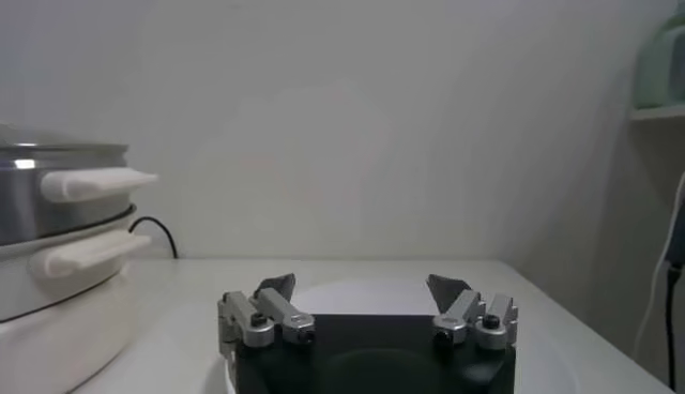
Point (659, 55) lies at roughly 60 cm from the camera.
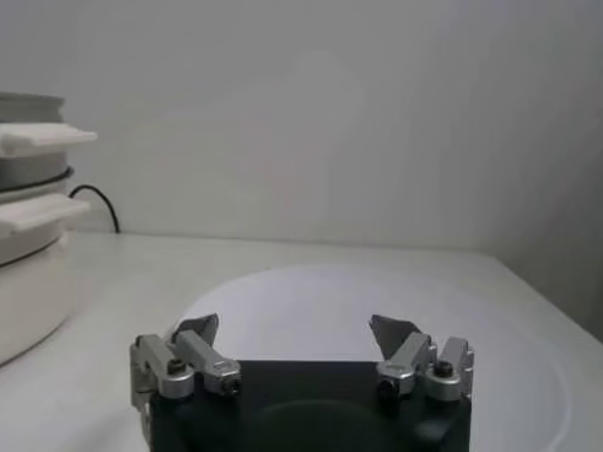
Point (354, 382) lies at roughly 15 cm from the camera.
